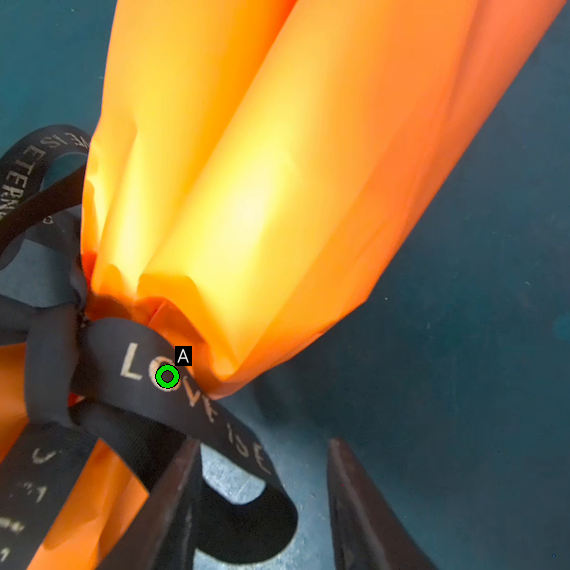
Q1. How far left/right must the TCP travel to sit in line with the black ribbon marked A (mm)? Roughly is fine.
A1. left by 27

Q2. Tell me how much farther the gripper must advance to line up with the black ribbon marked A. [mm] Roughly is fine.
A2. 18

